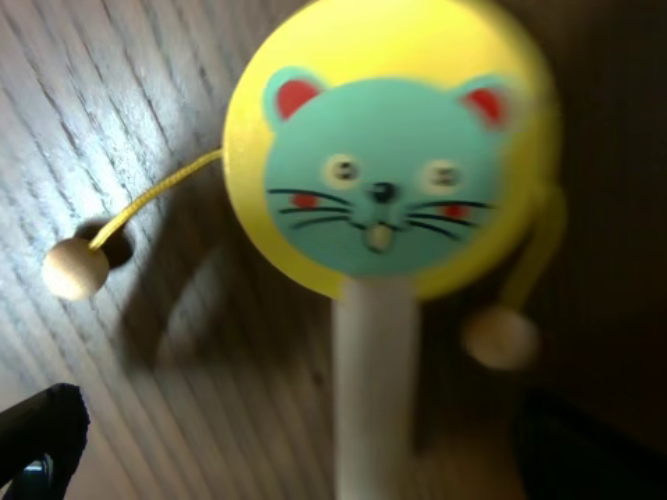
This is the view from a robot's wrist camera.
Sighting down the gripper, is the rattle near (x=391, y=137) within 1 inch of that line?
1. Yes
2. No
2.
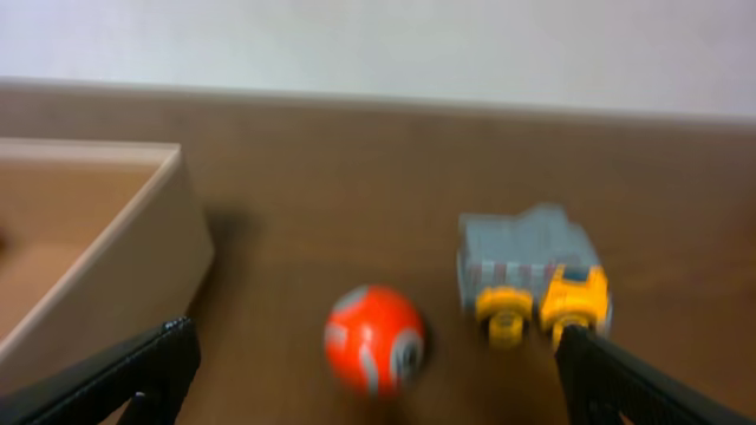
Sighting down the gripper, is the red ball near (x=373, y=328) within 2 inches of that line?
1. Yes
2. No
2.
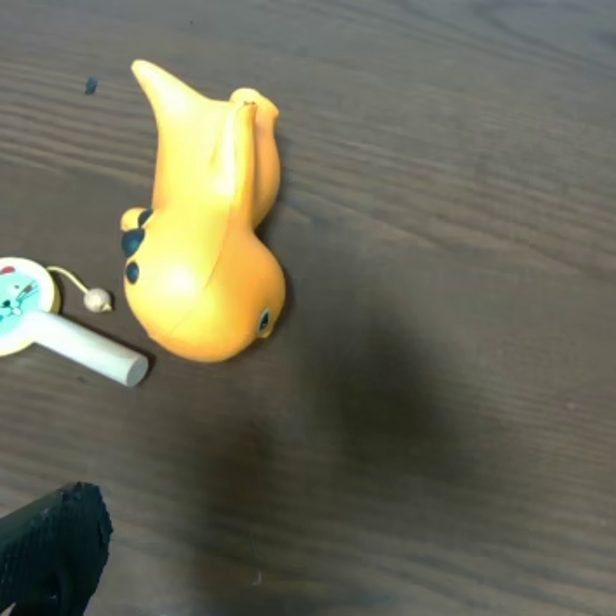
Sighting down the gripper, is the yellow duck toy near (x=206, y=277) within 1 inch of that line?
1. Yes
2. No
2.
